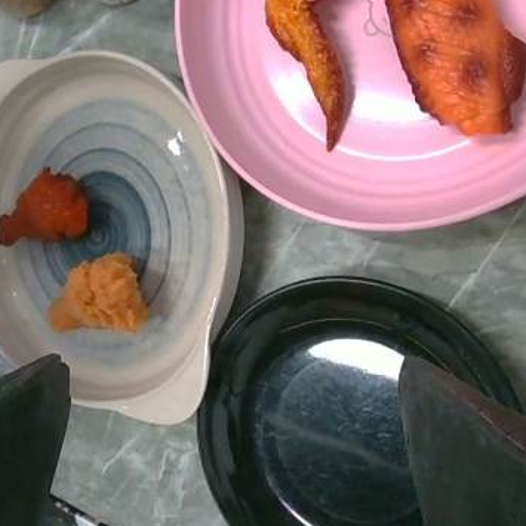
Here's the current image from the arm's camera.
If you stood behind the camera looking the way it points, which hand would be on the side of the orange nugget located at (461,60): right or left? Right.
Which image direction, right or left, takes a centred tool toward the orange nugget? Right.
